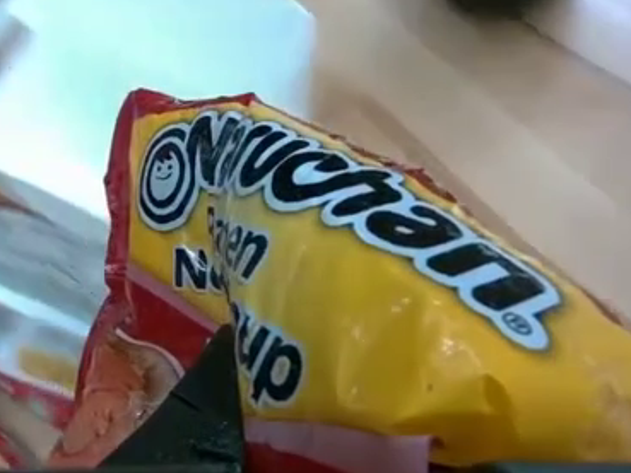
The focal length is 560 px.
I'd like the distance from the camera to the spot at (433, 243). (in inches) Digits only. 2.7
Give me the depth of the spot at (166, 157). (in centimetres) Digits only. 11.3
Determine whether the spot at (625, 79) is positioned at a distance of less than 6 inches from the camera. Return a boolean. false
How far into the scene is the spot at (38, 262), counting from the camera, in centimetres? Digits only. 29.4
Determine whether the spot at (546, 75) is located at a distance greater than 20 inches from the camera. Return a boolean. false
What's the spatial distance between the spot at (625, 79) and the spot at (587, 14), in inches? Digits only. 1.9
